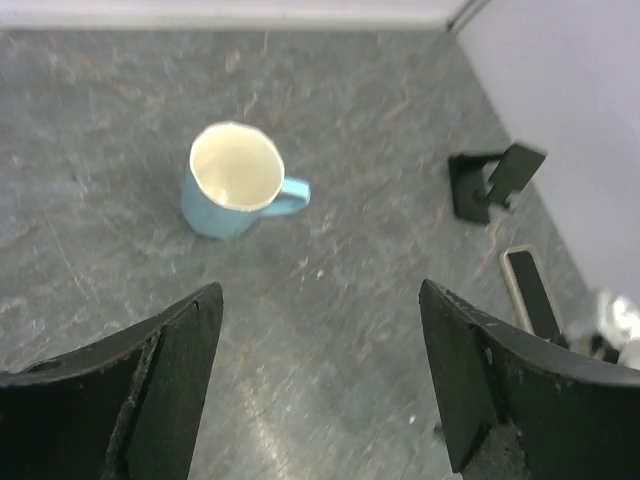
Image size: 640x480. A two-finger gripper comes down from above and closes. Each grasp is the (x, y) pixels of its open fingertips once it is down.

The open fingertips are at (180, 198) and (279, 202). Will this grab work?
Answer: Yes

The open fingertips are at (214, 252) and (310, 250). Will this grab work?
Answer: No

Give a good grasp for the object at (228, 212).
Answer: [[181, 168], [266, 214]]

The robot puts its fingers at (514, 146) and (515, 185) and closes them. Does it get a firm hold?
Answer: Yes

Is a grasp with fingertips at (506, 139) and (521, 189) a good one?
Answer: Yes

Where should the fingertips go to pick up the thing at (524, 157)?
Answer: [[492, 155], [535, 177]]

